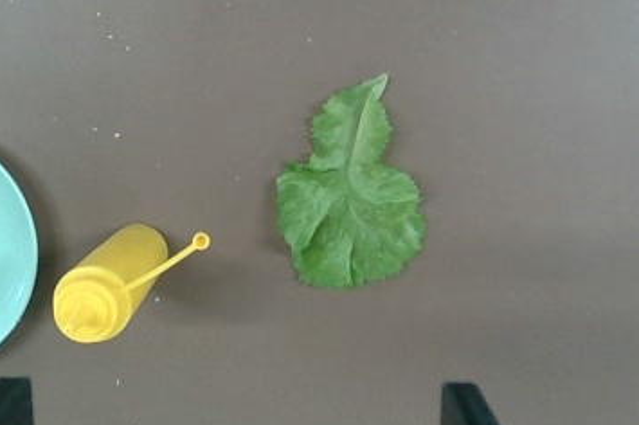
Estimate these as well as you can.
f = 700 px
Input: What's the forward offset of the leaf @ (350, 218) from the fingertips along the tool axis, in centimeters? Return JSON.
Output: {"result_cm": 36.7}
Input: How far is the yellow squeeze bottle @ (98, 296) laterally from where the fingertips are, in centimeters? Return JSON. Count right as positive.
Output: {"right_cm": -9.8}
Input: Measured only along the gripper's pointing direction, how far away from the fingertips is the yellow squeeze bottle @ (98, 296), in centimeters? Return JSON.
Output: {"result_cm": 23.4}
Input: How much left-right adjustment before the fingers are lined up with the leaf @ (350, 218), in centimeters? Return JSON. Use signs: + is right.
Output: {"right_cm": 6.0}
